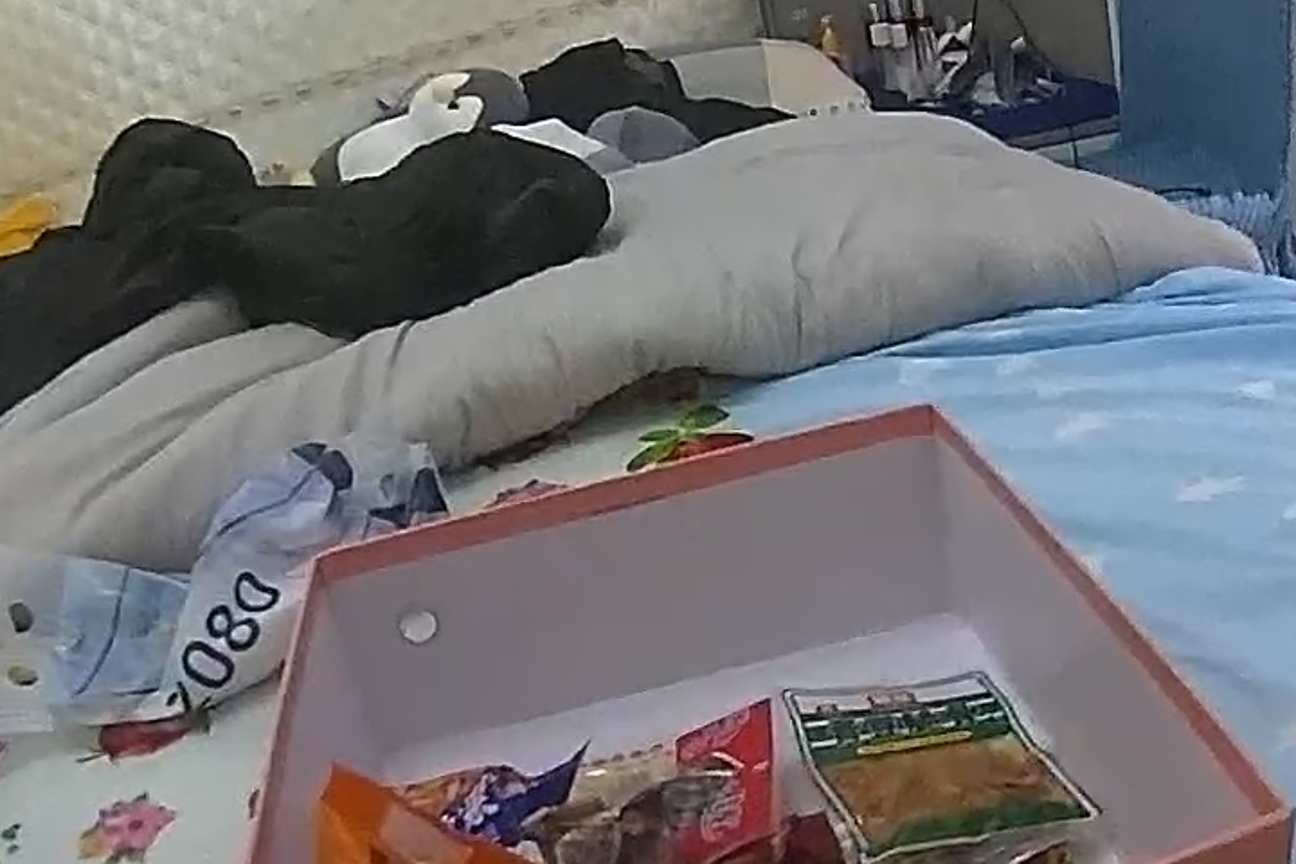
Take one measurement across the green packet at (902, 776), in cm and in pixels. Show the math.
Physical size ≈ 10.0 cm
Edge pixels: (815, 785), (1052, 761)
Size in pixels = sqrt((1052 - 815)^2 + (785 - 761)^2) = 238 px
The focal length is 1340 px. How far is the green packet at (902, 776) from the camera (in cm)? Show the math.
Distance from the camera = focal length * physical size / size in pixels = 1340 * 10.0 / 238 = 56.3 cm
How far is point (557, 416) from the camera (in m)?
0.939
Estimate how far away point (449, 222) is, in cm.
105.7
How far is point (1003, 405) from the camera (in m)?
0.854
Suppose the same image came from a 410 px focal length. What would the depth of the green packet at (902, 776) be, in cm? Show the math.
Distance from the camera = focal length * physical size / size in pixels = 410 * 10.0 / 238 = 17.2 cm
